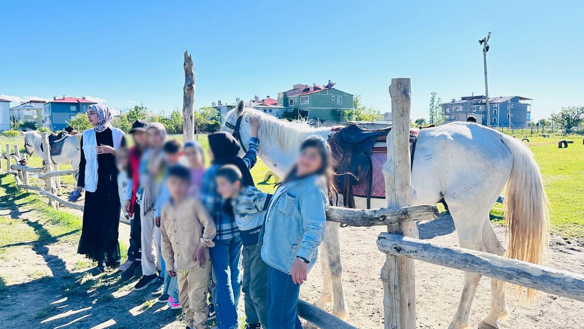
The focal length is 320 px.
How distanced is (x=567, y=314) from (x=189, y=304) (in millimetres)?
3778

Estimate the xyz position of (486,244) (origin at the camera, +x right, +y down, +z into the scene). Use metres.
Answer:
(2.07, 0.85, 3.45)

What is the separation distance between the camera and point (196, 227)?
2.18 meters

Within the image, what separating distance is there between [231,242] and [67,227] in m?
5.80

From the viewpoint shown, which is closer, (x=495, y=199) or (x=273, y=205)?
(x=273, y=205)

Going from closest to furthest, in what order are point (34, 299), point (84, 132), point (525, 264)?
point (525, 264) → point (84, 132) → point (34, 299)

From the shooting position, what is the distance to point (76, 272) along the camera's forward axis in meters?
4.64

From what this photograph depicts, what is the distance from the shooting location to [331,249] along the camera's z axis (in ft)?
10.9

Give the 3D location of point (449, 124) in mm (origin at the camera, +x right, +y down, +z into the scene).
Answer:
(1771, -454, 3652)

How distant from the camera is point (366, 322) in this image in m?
3.36

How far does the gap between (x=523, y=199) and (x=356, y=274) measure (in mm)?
2186

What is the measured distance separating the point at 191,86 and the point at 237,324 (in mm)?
2328

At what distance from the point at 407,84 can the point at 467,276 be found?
6.88ft

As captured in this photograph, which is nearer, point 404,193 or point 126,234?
point 404,193

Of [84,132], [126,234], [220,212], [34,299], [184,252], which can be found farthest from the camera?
[126,234]

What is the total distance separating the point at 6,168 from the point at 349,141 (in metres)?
18.3

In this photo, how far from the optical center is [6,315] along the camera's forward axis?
3.58 metres

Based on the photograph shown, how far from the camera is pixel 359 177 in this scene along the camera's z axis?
3.38m

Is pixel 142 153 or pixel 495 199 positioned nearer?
pixel 142 153

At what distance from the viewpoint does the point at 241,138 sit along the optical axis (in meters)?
3.47

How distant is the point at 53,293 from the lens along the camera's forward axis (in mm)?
4078

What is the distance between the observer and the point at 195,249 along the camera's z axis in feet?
7.22

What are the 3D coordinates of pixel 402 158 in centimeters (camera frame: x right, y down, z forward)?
(78, -4, 228)
